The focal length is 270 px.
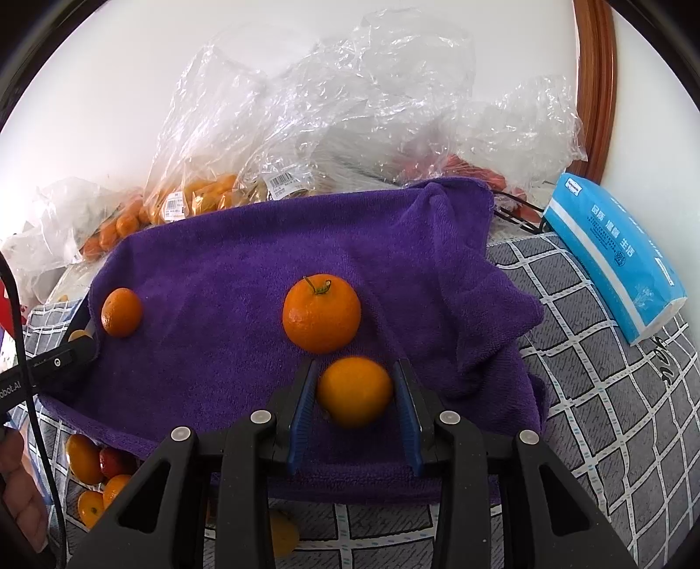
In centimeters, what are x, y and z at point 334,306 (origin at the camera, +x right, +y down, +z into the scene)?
(-1.0, 0.4, 13.0)

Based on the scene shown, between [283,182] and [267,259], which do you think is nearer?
[267,259]

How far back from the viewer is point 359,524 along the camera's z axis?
8.8 cm

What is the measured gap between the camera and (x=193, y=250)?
0.722ft

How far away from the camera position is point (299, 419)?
78mm

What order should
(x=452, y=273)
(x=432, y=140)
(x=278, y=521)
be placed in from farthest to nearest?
1. (x=432, y=140)
2. (x=452, y=273)
3. (x=278, y=521)

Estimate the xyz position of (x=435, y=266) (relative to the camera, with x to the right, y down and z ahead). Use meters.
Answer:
(0.055, -0.022, 0.179)

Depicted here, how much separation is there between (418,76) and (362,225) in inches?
5.35

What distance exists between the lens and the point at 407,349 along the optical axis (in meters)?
0.142

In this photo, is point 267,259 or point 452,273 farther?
point 267,259

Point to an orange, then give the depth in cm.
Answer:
(354, 391), 9.9 cm

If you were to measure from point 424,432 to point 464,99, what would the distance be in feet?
0.758

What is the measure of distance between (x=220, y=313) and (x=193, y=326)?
0.92 inches

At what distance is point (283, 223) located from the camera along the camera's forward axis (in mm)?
220

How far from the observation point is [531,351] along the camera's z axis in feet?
0.423

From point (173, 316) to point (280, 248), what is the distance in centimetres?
10.4

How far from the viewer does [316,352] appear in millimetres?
140

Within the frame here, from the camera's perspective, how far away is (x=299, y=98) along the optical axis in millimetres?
205
